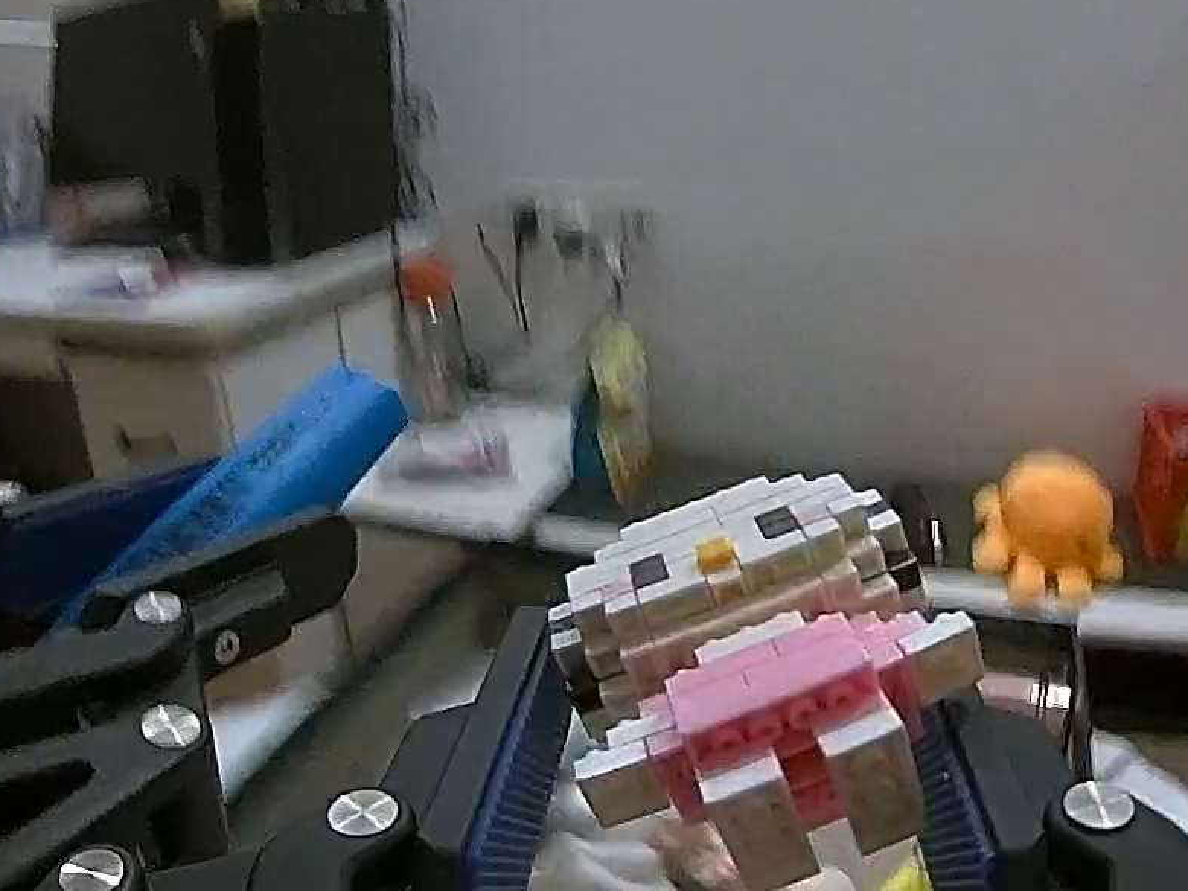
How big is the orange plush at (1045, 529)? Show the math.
True size ≈ 16.1 cm
Endpoints: (1044, 452), (1047, 586)
Apparent size = √((1047 − 1044)² + (586 − 452)²) = 134 px
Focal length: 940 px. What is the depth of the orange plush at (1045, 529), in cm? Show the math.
Depth = focal length × true size / apparent size = 940 × 16.1 / 134 = 112.9 cm
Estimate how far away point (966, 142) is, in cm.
121.4
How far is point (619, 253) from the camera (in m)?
1.379
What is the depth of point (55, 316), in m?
1.011
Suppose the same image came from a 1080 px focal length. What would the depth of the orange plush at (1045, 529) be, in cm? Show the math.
Depth = focal length × true size / apparent size = 1080 × 16.1 / 134 = 129.8 cm
